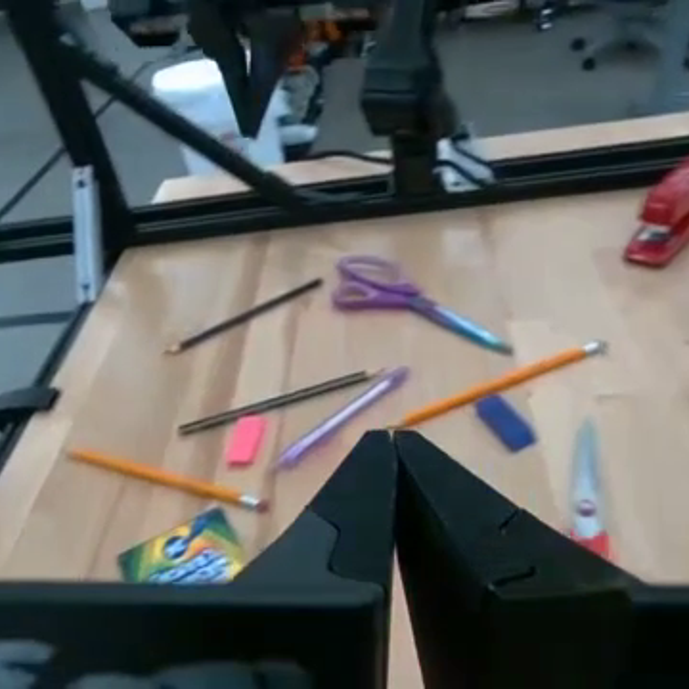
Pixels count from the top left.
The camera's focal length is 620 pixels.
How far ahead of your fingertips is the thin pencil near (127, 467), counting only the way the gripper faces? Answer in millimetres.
Around 311 mm to go.
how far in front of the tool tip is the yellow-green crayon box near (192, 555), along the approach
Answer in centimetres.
Estimated 21.2 cm.
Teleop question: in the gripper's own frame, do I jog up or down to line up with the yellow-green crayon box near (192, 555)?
It's down in the gripper's frame.
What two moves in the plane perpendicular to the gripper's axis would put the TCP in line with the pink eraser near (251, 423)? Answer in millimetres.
It's 72 mm to the left and 171 mm down in the gripper's frame.
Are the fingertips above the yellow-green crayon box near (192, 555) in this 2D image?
Yes.
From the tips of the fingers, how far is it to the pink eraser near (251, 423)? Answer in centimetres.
Approximately 38.5 cm.
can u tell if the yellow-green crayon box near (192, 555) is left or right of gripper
Left, that's it.
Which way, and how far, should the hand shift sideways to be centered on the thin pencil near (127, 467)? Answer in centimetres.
Just about 16.4 cm to the left.
